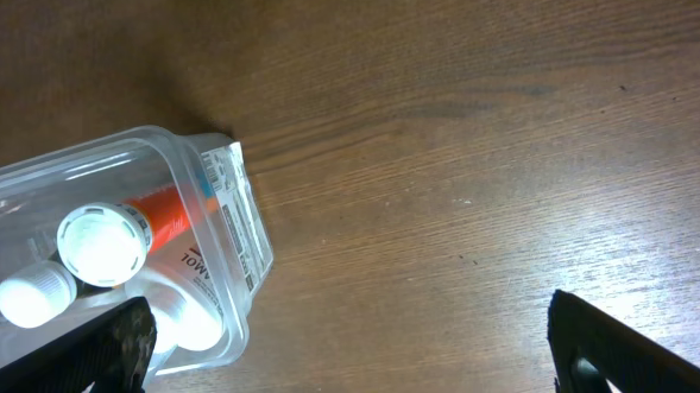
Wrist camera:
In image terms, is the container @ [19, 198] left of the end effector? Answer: yep
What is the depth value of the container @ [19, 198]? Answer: 31.8 cm
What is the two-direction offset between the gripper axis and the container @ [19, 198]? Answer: 26.5 cm left / 7.7 cm down
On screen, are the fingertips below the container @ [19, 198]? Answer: yep
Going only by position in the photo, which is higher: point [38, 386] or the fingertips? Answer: the fingertips
